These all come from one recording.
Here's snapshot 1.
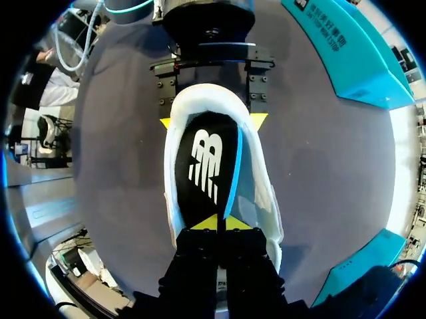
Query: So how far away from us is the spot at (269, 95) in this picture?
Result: ~19 cm.
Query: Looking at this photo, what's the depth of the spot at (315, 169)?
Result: ~19 cm.
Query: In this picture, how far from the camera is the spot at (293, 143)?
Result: ~19 cm.
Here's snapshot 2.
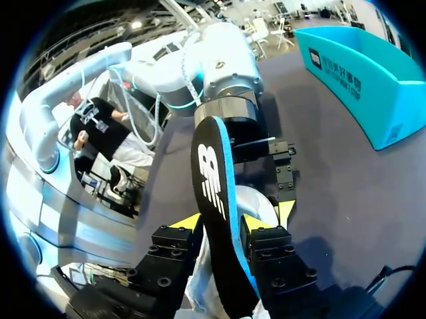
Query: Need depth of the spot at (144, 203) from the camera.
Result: ~40 cm.
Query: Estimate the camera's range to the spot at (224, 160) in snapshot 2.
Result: ~9 cm.
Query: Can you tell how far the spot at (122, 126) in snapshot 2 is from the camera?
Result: ~108 cm.
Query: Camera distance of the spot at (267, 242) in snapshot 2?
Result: ~7 cm.
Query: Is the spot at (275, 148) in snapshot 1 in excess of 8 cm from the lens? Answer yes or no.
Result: Yes.
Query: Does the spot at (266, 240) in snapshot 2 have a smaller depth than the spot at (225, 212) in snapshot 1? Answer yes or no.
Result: Yes.
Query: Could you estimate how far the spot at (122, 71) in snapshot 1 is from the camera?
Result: ~19 cm.
